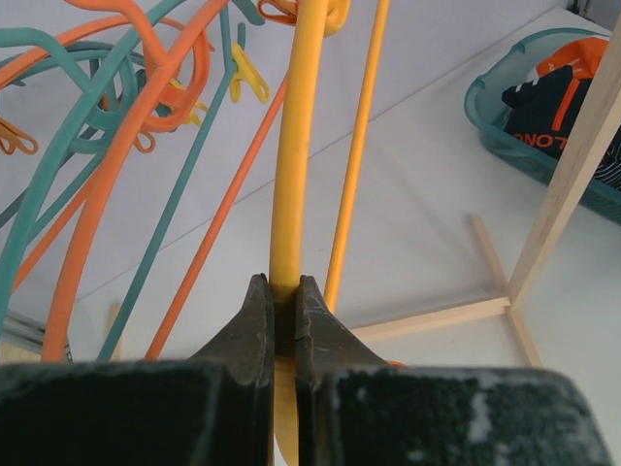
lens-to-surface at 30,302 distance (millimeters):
678
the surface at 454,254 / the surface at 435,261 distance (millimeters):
30
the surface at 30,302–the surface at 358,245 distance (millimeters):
557
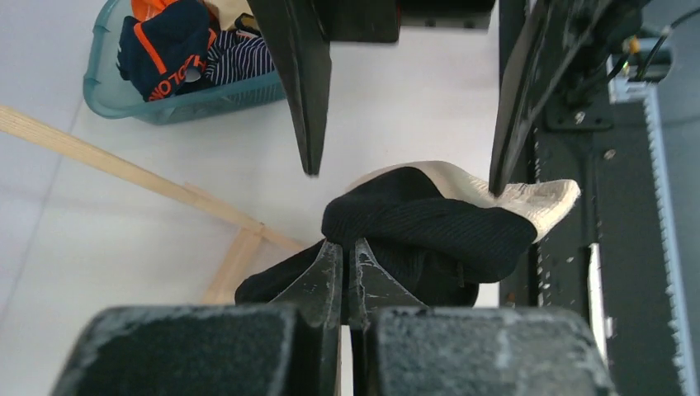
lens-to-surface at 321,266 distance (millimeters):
104
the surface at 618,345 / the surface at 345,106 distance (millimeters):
420
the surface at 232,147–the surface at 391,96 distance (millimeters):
245
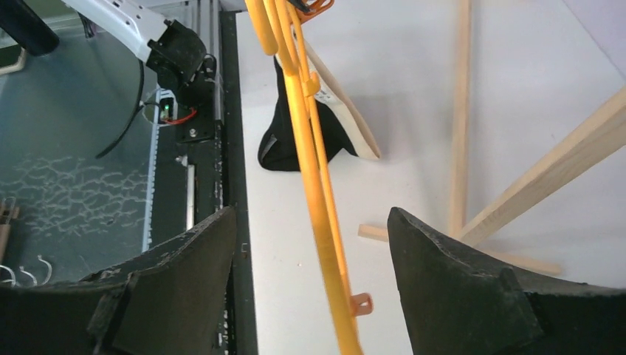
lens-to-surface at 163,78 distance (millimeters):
517
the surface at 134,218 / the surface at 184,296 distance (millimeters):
501
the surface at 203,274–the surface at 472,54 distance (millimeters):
688
